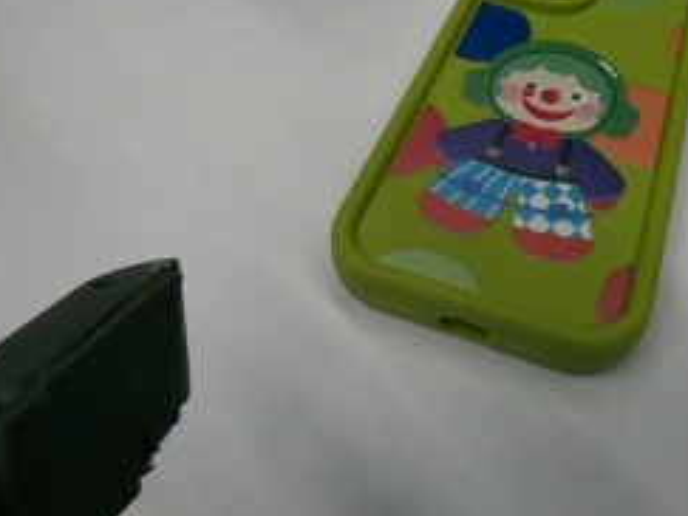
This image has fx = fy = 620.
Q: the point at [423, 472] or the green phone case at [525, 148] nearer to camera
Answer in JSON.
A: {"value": "point at [423, 472]"}
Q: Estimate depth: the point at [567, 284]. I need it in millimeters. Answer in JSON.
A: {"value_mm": 131}
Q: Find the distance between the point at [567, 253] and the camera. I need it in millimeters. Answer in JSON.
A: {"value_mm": 136}
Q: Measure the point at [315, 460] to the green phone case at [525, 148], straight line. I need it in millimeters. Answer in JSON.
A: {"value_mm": 90}
